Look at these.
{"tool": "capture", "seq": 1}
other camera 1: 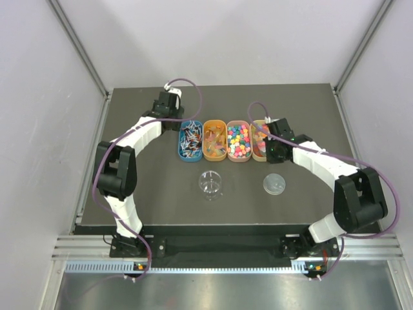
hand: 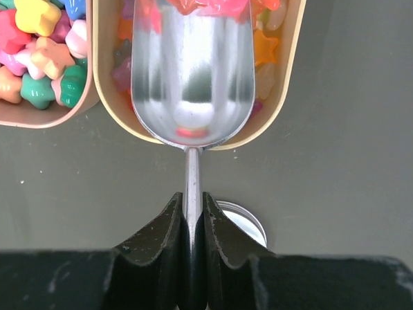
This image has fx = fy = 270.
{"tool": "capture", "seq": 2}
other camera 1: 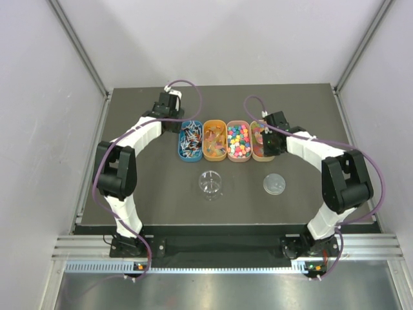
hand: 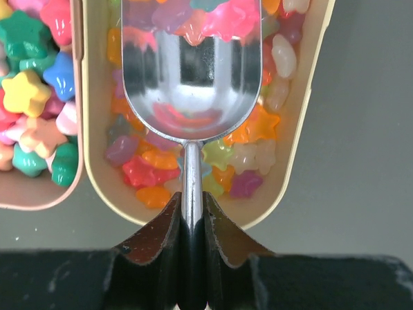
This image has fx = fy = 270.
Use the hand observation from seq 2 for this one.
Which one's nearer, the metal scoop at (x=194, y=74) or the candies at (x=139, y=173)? The metal scoop.
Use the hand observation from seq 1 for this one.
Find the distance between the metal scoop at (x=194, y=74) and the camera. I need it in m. About 0.118 meters.
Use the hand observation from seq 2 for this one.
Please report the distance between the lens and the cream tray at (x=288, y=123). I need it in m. I'd say 0.136 meters.
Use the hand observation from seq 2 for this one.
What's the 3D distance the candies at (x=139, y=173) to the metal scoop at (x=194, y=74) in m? Best guess: 0.066 meters.
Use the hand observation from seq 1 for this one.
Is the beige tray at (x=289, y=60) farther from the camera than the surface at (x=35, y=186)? No.
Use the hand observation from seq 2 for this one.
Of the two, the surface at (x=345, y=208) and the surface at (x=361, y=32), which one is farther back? The surface at (x=345, y=208).
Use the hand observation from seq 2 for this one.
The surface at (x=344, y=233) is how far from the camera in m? Roughly 0.193 meters.
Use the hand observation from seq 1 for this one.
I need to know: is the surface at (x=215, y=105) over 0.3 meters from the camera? No.
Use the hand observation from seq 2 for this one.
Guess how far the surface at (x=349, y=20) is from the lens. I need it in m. Its depth is about 0.147 meters.
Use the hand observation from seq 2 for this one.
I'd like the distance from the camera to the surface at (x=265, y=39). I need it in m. 0.132 meters or so.
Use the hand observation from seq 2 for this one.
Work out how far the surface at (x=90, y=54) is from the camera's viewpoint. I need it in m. About 0.118 meters.
